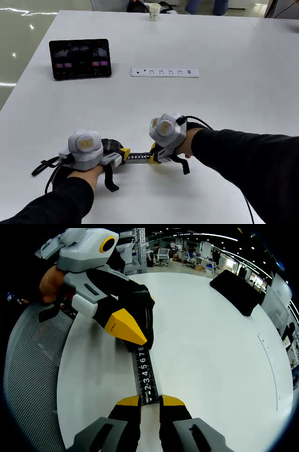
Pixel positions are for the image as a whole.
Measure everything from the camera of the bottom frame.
- Identify whichever of the point at (121, 340) and the numbered blade near (144, 375) lies farther from the camera. Answer in JSON.
- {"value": "point at (121, 340)"}
- Estimate depth: the case near (140, 317). Answer in cm. Answer in JSON.
- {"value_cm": 12.1}
- Range to the point at (161, 352) (cm)? Answer in JSON.
- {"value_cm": 16.5}
